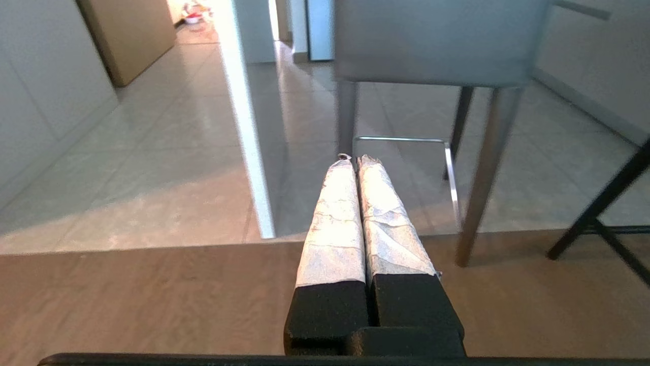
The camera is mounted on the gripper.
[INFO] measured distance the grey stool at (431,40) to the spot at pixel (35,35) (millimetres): 1674
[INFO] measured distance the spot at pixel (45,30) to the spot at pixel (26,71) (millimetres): 241
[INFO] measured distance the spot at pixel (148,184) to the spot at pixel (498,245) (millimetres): 1289
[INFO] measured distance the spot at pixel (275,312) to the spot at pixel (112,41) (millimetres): 2064
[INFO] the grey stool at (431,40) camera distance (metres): 0.607
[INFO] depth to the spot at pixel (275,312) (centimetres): 85.5
